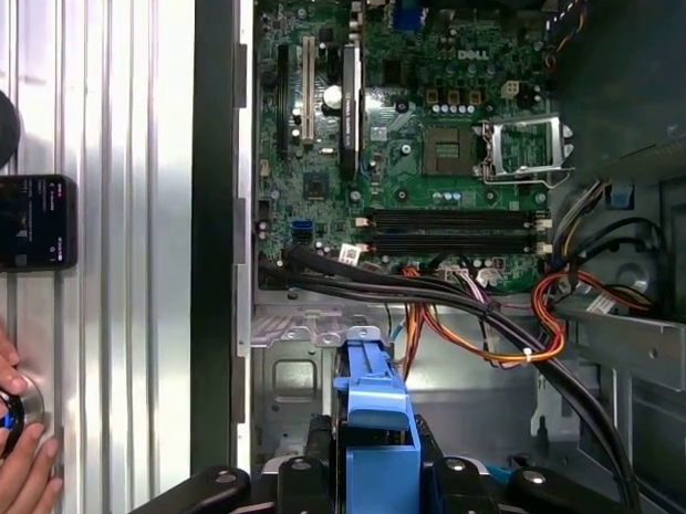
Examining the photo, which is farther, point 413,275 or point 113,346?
point 113,346

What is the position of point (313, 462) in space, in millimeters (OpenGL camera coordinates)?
(-7, -51, -108)

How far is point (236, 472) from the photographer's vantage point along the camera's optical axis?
10.4 centimetres

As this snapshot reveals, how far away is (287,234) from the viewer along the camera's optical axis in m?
0.359

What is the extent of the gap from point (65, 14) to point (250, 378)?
1.222 ft

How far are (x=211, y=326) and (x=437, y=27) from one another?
1.039 ft

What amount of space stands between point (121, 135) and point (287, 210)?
0.530 ft

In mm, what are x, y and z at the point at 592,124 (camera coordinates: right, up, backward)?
(183, 98, -318)

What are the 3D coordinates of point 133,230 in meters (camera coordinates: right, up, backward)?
(-0.180, 0.023, -0.375)

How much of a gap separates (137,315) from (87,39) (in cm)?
24.4

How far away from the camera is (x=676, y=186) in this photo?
0.363 m

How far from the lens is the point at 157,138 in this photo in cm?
37.7

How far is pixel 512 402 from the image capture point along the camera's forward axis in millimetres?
381

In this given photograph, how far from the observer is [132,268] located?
374 mm

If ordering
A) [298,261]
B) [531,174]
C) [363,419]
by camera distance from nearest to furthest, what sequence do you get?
[363,419] < [298,261] < [531,174]

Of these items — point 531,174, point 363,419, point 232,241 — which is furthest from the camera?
point 531,174

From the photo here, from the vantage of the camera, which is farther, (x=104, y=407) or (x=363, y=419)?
(x=104, y=407)

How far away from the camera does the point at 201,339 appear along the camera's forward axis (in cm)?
20.2

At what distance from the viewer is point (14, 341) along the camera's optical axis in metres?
0.370

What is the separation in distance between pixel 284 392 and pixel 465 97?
29.4cm

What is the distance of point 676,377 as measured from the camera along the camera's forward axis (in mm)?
230

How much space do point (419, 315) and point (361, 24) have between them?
0.676ft

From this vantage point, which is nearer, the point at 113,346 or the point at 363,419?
the point at 363,419
